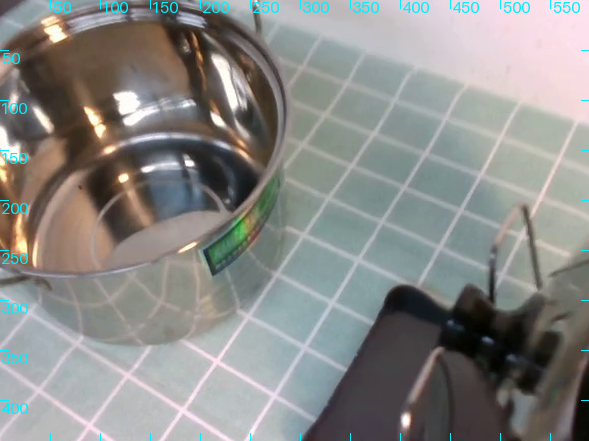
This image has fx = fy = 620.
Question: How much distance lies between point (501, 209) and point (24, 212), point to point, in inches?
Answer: Somewhere around 14.8 inches.

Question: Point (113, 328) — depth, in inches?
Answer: 16.3 inches from the camera.

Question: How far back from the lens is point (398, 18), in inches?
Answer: 22.3 inches.

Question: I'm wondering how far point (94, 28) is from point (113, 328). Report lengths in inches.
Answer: About 8.8 inches.

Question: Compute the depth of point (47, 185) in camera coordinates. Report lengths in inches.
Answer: That's 19.5 inches.

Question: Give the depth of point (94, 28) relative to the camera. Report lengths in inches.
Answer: Around 18.3 inches.

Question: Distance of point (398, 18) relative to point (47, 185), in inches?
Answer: It's about 13.3 inches.

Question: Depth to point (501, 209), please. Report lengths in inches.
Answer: The camera is 19.9 inches from point (501, 209).

